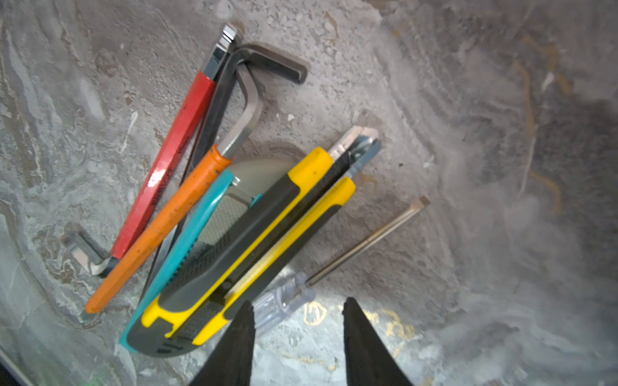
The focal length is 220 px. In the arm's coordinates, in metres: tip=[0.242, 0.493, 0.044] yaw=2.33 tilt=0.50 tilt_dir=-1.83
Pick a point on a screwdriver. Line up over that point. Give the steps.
Screwdriver: pixel (284, 299)
Spot straight below the gripper: (305, 281)
Error right in the image ≈ -0.012 m
Error up in the image ≈ -0.012 m
Image right, in the arm's axes = (cos(yaw), sin(yaw)) = (cos(2.33), sin(2.33)) = (-0.688, 0.725)
Image up, in the arm's axes = (-sin(yaw), cos(yaw)) = (-0.725, -0.688)
Move = error right × image right + error up × image up = -0.012 × (-0.688, 0.725) + (-0.012) × (-0.725, -0.688) = (0.017, 0.000) m
New position = tip + move = (0.242, 0.493) + (0.017, 0.000) = (0.259, 0.493) m
Length of the move = √(0.017² + 0.000²) = 0.017 m
Lined up before moving (within 0.02 m)? 0.017 < 0.02, so yes
